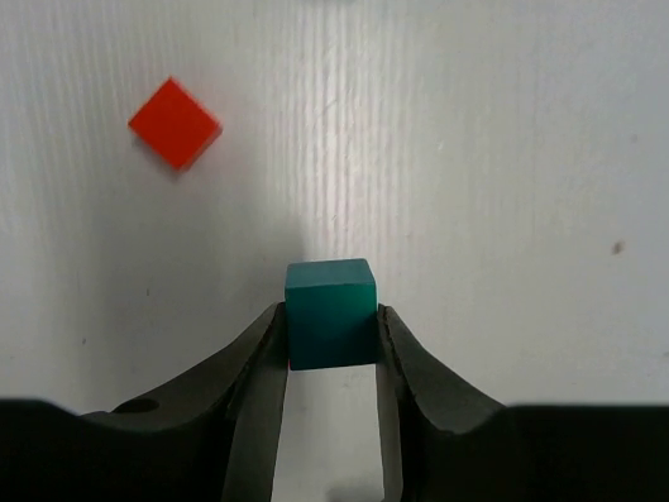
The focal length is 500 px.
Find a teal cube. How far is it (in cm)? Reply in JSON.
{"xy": [330, 312], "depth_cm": 13.8}
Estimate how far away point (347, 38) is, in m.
0.214
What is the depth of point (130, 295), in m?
0.218
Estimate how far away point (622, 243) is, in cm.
25.9
